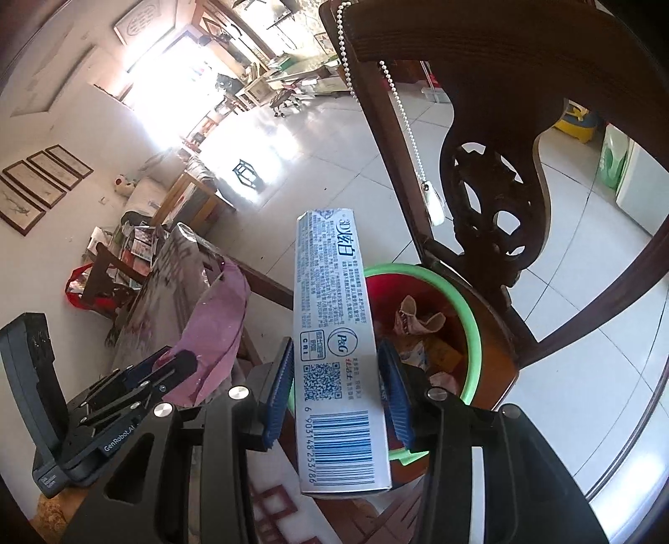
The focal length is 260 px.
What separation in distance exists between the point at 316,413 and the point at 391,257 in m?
1.079

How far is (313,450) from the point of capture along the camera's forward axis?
8.7 cm

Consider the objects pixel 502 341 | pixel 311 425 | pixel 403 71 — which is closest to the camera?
pixel 311 425

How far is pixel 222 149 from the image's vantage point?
11.167 feet

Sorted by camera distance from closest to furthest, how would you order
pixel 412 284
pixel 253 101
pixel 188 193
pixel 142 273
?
pixel 412 284
pixel 142 273
pixel 188 193
pixel 253 101

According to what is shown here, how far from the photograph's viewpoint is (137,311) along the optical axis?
607mm

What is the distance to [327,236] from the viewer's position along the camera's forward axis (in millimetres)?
145

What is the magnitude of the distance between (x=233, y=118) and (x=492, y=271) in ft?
18.249

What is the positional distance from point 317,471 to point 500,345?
48.3cm

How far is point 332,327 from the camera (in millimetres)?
114

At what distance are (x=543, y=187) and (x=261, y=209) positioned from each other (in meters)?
1.962

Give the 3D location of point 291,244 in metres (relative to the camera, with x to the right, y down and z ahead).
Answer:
(-0.264, -0.228, 1.526)

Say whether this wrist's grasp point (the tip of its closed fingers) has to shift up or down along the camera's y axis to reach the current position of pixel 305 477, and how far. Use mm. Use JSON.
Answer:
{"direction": "down", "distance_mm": 41}

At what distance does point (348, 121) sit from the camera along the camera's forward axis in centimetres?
181.9

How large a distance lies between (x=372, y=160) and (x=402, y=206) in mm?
1188

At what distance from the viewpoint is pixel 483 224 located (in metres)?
0.295

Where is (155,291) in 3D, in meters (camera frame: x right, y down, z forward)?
(-0.473, 0.025, 0.556)

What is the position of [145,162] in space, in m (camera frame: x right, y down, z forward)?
(-2.628, -1.656, 2.552)

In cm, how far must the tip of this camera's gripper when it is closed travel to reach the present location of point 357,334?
2.4

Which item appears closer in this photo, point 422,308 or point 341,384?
point 341,384

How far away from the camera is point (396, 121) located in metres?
0.321

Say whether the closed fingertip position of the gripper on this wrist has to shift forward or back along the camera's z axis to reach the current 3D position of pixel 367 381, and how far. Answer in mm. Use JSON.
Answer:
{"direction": "back", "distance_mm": 28}

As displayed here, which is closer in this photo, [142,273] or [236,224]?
[142,273]

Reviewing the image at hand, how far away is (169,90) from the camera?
10.433 ft

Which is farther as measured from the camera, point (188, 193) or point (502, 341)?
point (188, 193)

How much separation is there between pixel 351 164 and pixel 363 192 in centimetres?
31.2

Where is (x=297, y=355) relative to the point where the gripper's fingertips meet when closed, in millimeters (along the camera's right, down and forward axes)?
(-18, -4, -20)
